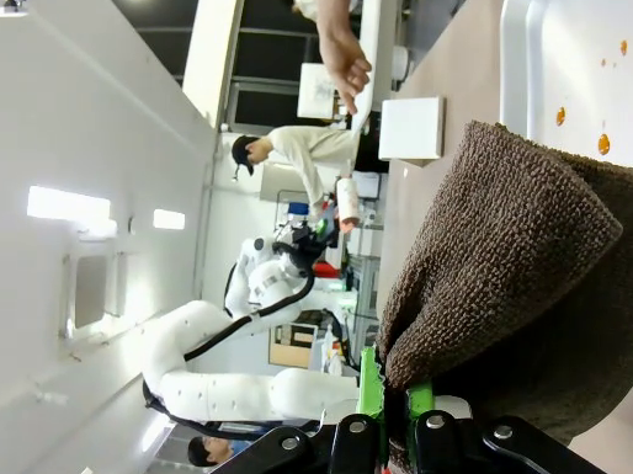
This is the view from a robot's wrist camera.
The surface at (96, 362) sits 301.6 centimetres from the camera.
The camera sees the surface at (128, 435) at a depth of 357.0 centimetres.
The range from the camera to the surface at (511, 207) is 9.5 centimetres.
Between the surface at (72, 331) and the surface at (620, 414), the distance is 304.7 centimetres.
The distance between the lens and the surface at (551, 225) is 9.0 centimetres.
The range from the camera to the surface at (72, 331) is 262.6 centimetres.
